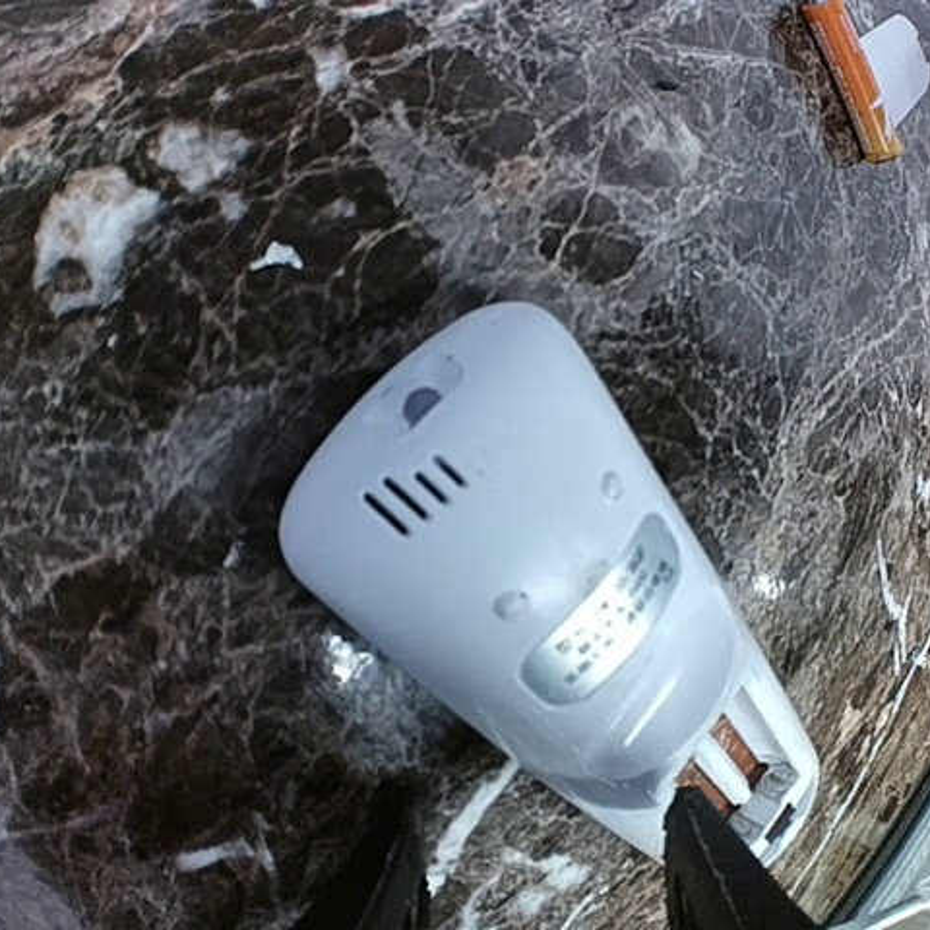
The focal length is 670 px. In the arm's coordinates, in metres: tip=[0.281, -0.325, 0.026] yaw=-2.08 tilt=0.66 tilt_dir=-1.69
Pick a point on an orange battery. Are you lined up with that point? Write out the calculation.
Orange battery: at (878, 144)
Spot straight below the gripper: (498, 777)
Offset right in the picture ≈ 0.107 m
Offset up in the picture ≈ 0.122 m
Picture right, in the arm's axes = (cos(yaw), sin(yaw)) = (cos(-2.08), sin(-2.08)) = (-0.487, -0.873)
Picture up, in the arm's axes = (-sin(yaw), cos(yaw)) = (0.873, -0.487)
Move = offset right × picture right + offset up × picture up = 0.107 × (-0.487, -0.873) + 0.122 × (0.873, -0.487) = (0.054, -0.153) m
New position = tip + move = (0.281, -0.325) + (0.054, -0.153) = (0.335, -0.478) m
Distance to move = √(0.054² + (-0.153)²) = 0.162 m
Lined up (within 0.02 m)? 0.162 ≥ 0.02, so no
